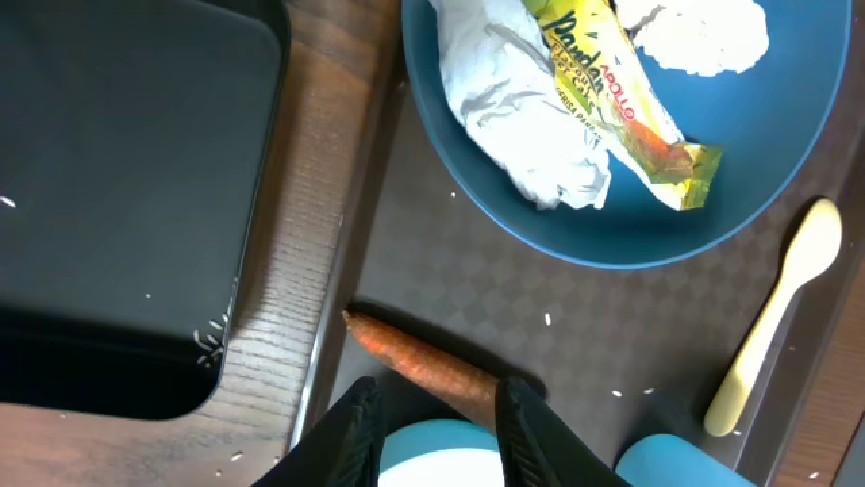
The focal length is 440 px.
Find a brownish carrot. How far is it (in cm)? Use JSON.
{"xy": [454, 380], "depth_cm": 22.2}
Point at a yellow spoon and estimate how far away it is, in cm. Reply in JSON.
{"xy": [812, 250], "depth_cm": 26.3}
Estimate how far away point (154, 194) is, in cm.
20.1
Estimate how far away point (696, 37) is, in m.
0.206
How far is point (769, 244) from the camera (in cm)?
26.5
